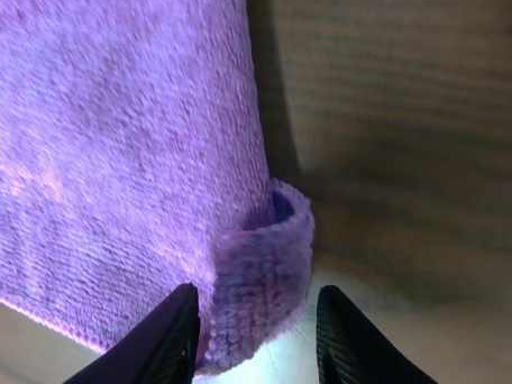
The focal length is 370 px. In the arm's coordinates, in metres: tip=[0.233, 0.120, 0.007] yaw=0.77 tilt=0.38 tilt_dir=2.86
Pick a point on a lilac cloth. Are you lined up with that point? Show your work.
Lilac cloth: at (92, 194)
Where the gripper would land: (257, 312)
Error right in the picture: about -0.057 m
Error up in the picture: about 0.027 m
Picture right, in the arm's axes = (cos(yaw), sin(yaw)) = (cos(0.77), sin(0.77)) = (0.718, 0.696)
Picture up, in the arm's axes = (-sin(yaw), cos(yaw)) = (-0.696, 0.718)
Move = error right * picture right + error up * picture up = -0.057 * (0.718, 0.696) + 0.027 * (-0.696, 0.718) = (-0.060, -0.020) m
Goal = tip + move = (0.233, 0.120) + (-0.060, -0.020) = (0.173, 0.100) m
Length of the move = sqrt((-0.060)^2 + (-0.020)^2) = 0.063 m
Lined up (within 0.02 m)? 0.063 >= 0.02, so no
